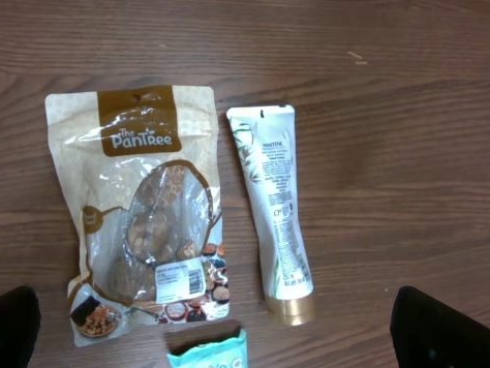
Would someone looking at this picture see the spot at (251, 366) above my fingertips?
No.
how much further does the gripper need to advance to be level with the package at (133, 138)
The package at (133, 138) is 21.4 centimetres ahead.
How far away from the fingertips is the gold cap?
The gold cap is 24.2 centimetres away.
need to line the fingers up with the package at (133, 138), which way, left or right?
Left, I think.
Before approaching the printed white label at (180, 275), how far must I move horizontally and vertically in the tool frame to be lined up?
The in-plane displacement from the gripper axis to the printed white label at (180, 275) amounts to 2.8 centimetres to the left and 14.1 centimetres down.
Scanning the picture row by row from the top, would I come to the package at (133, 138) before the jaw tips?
Yes.
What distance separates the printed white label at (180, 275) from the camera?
About 31.5 centimetres from the camera.
